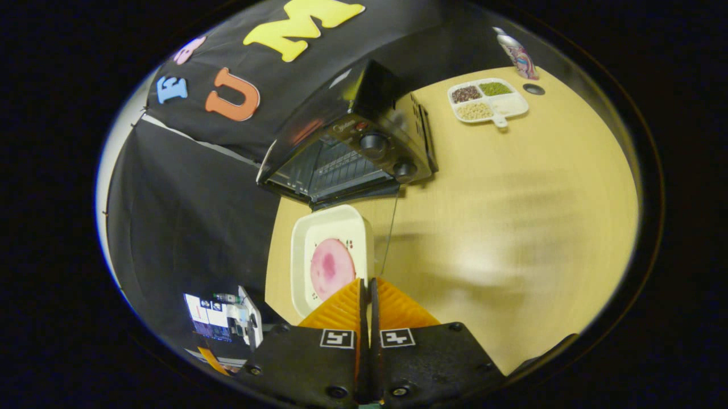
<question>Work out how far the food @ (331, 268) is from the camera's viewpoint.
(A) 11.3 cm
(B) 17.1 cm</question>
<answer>B</answer>
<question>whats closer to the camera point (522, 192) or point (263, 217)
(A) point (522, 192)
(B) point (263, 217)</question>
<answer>A</answer>
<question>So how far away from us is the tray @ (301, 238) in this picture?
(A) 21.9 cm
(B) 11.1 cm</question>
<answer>A</answer>
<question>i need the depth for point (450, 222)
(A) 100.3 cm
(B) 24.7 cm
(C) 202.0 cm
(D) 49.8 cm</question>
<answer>B</answer>
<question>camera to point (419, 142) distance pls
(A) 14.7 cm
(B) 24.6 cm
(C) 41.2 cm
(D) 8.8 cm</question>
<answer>B</answer>
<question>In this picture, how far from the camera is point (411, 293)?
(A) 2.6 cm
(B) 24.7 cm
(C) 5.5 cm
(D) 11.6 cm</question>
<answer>B</answer>
